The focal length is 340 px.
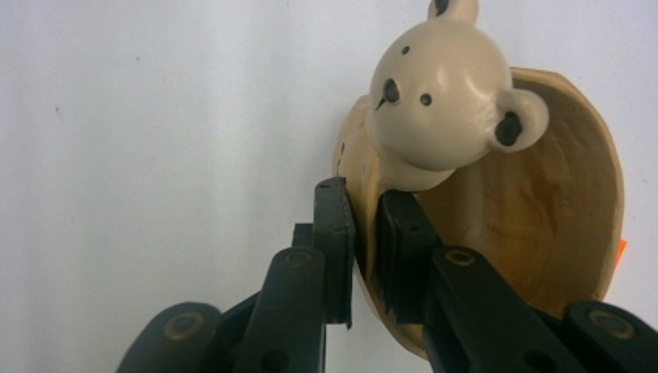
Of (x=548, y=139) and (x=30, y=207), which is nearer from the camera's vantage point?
(x=548, y=139)

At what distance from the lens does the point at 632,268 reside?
6.56 inches

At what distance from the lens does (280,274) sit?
65mm

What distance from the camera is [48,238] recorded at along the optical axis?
14.9 cm

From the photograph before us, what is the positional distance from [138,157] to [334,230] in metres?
0.12

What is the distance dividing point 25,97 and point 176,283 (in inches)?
4.08

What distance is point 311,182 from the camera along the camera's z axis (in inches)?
6.08

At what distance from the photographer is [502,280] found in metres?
0.06

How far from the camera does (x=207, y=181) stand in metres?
0.15

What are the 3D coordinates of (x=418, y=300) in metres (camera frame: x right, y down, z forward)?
(0.020, 0.026, 0.076)

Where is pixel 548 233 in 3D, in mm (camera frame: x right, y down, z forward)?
(56, 12, 85)

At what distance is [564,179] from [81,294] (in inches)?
7.43

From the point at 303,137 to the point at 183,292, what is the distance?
0.09m

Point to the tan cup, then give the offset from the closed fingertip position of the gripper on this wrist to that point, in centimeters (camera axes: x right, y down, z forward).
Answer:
(534, 224), offset (4.7, 0.4, -2.1)

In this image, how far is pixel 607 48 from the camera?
160mm

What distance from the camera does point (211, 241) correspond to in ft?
0.50

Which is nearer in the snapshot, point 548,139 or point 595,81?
point 548,139
